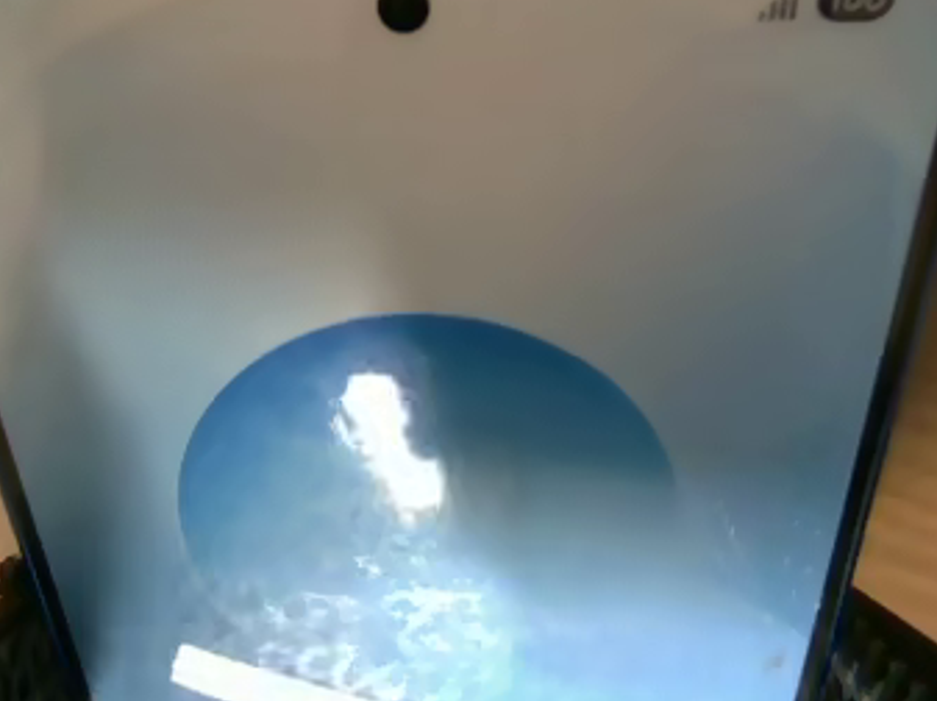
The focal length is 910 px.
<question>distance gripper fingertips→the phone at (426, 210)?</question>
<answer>55mm</answer>
